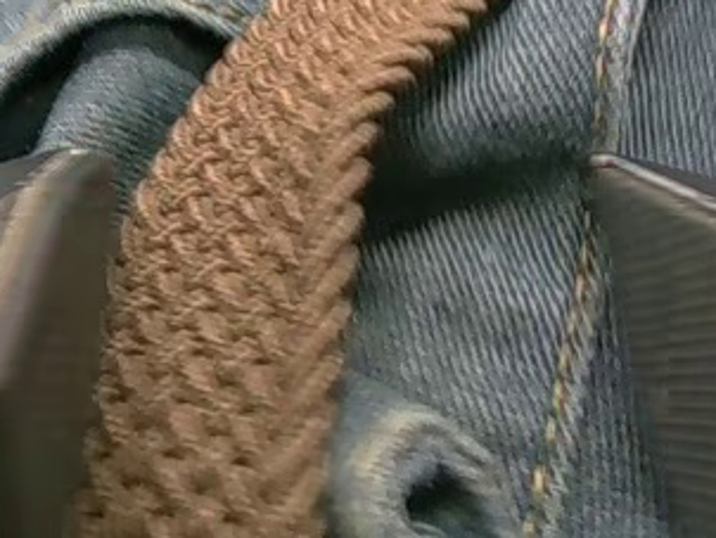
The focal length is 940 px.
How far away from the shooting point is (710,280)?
80mm

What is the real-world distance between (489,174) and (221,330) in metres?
0.037

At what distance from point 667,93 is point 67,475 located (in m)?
0.081

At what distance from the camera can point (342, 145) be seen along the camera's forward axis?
99mm

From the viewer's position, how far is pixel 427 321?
10.2 cm

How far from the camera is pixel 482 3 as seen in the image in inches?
4.28

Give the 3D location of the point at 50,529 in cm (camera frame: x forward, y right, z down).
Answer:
(6.9, -2.2, 1.9)

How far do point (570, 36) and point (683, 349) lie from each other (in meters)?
0.039

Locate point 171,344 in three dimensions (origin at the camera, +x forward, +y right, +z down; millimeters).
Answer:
(86, -17, 7)

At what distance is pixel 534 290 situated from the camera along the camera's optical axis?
102 millimetres

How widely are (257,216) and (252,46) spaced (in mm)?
26

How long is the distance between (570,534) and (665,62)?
5.7 cm

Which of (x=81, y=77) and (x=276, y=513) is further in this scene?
(x=81, y=77)

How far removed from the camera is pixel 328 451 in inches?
3.34

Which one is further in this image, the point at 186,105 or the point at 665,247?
the point at 186,105

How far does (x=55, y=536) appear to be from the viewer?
0.069 metres

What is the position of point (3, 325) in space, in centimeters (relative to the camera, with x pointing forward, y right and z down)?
(6.3, -2.4, 0.4)

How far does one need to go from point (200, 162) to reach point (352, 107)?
0.057 ft

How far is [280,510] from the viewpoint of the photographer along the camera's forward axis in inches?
3.13

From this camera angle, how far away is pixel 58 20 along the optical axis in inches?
4.69

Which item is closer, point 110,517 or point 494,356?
point 110,517
